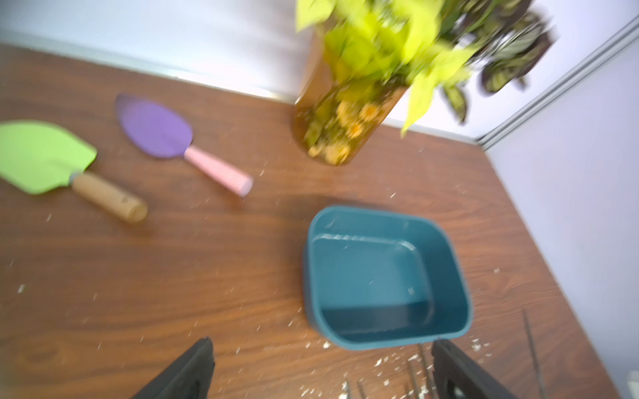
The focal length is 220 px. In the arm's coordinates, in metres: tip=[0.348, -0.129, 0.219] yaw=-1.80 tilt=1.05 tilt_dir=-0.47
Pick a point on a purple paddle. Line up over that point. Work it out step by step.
Purple paddle: at (158, 130)
Where the gripper would land: (252, 354)
Gap right in the picture ≈ -0.171 m
Gap up in the picture ≈ 0.256 m
Picture right, in the arm's axes = (cos(yaw), sin(yaw)) = (cos(-1.80), sin(-1.80)) = (-0.227, -0.974)
Picture up, in the arm's axes = (-sin(yaw), cos(yaw)) = (0.974, -0.227)
Move = gap right × picture right + gap up × picture up = -0.171 × (-0.227, -0.974) + 0.256 × (0.974, -0.227) = (0.288, 0.108) m
Target = tip + move = (0.348, -0.129) + (0.288, 0.108) = (0.636, -0.021) m
Length of the move = √(0.288² + 0.108²) = 0.308 m
Lined up to begin with (within 0.02 m)? 0.308 ≥ 0.02, so no
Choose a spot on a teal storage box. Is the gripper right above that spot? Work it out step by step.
Teal storage box: at (387, 291)
Where the gripper would land: (252, 354)
Gap right in the picture ≈ 0.192 m
Gap up in the picture ≈ 0.080 m
Picture right, in the arm's axes = (cos(yaw), sin(yaw)) = (cos(-1.80), sin(-1.80)) = (-0.227, -0.974)
Picture up, in the arm's axes = (-sin(yaw), cos(yaw)) = (0.974, -0.227)
Move = gap right × picture right + gap up × picture up = 0.192 × (-0.227, -0.974) + 0.080 × (0.974, -0.227) = (0.034, -0.205) m
Target = tip + move = (0.348, -0.129) + (0.034, -0.205) = (0.382, -0.334) m
Length of the move = √(0.034² + (-0.205)²) = 0.208 m
Lined up (within 0.02 m)? 0.208 ≥ 0.02, so no
